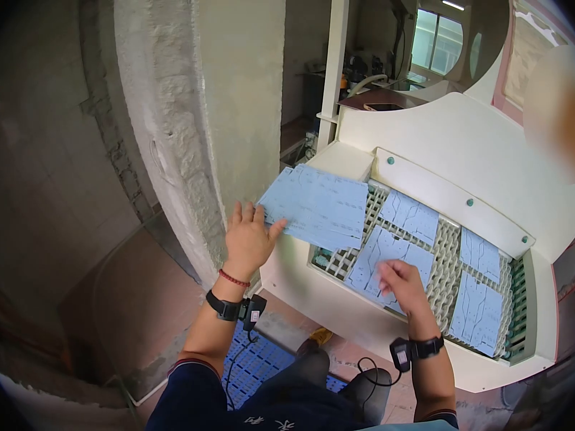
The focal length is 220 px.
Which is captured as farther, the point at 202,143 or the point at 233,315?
the point at 202,143

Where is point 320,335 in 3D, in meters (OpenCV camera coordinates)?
(0.194, 0.698, 1.133)

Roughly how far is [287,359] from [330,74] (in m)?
1.36

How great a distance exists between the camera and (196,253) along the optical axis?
37.17 inches

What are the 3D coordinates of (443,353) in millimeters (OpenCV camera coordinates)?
(275, 248, 259)

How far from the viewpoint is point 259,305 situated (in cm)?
37.4

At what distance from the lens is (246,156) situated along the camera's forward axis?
748 mm

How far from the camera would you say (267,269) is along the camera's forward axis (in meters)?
0.66

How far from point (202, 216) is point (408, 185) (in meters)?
0.69

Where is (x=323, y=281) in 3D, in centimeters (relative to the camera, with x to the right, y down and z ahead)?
(8.2, 15.1, 48.4)

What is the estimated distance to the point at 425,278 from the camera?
18.11 inches

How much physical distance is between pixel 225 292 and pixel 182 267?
1.33 m

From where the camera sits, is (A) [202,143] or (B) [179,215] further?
(B) [179,215]

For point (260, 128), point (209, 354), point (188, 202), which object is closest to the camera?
point (209, 354)

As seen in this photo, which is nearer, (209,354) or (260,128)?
(209,354)

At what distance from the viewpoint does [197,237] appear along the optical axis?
2.546 feet

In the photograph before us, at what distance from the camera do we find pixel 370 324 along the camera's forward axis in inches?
19.60

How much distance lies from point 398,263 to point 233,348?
1.10m

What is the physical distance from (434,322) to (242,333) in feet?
3.75

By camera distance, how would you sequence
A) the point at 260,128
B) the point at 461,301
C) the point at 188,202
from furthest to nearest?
1. the point at 260,128
2. the point at 188,202
3. the point at 461,301

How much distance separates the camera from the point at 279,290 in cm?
68.2

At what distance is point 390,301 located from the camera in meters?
0.42

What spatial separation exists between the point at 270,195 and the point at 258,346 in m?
1.01
